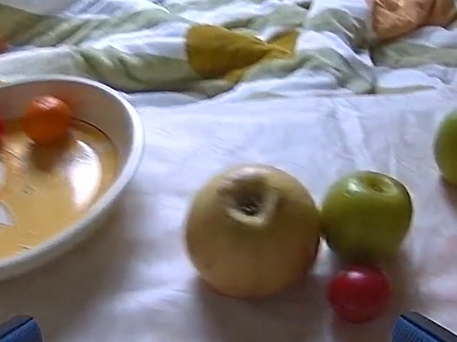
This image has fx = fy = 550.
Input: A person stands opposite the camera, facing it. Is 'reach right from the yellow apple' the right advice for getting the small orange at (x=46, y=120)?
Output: yes
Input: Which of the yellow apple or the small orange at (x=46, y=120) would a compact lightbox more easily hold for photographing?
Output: the small orange
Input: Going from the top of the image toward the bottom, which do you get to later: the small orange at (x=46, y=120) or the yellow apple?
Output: the yellow apple
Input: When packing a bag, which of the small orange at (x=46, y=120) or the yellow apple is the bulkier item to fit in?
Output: the yellow apple
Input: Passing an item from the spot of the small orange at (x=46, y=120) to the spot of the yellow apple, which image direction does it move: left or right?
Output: right
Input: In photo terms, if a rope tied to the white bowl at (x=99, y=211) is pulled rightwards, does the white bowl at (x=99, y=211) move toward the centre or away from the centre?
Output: toward the centre
